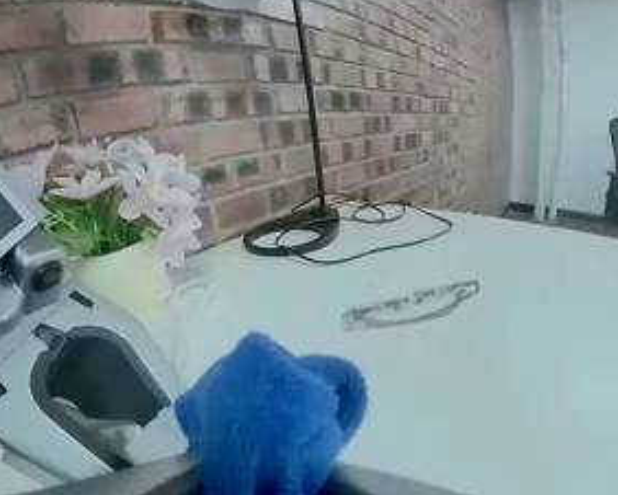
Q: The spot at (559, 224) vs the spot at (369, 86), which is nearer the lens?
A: The spot at (369, 86).
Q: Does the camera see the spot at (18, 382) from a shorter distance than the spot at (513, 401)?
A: Yes.
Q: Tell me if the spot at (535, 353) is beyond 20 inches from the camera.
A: No.
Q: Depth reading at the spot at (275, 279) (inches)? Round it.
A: 16 inches.
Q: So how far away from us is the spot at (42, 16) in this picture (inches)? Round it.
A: 11 inches.
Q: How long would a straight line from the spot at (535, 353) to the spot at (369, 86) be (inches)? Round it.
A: 31 inches.
